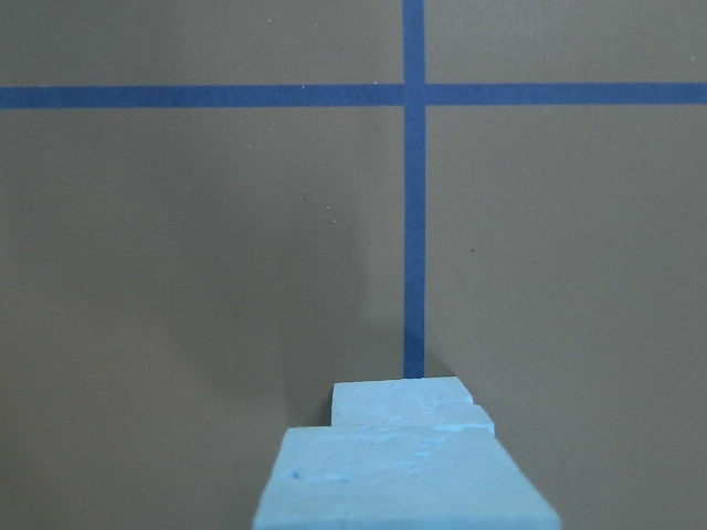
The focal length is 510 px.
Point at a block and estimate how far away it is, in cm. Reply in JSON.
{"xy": [433, 402], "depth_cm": 20.9}
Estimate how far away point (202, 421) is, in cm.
24.6
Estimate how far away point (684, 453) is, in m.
0.250
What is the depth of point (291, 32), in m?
0.235
